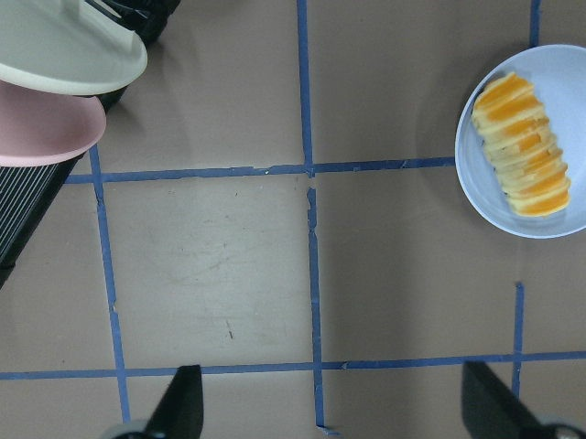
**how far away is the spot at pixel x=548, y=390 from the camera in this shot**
52.2 centimetres.

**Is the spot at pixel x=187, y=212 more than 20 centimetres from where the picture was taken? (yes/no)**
yes

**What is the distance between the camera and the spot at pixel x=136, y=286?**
I'd say 51.2 centimetres.

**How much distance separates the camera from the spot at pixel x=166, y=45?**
Somewhere near 46.1 centimetres.

